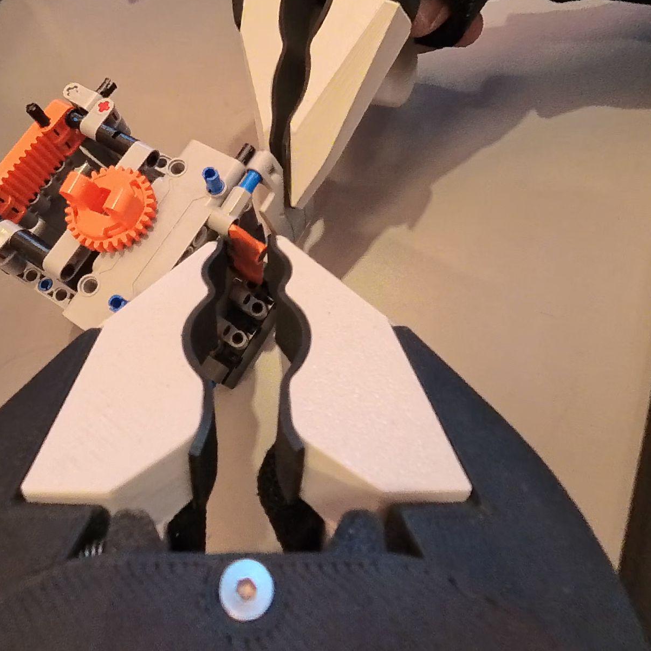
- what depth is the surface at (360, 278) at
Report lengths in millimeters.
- 230 millimeters
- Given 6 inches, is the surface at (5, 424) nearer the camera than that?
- yes
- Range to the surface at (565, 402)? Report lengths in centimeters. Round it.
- 22 centimeters
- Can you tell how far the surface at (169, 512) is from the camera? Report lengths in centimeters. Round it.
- 7 centimeters
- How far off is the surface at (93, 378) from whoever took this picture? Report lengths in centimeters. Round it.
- 8 centimeters
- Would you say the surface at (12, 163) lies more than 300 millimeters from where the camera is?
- no
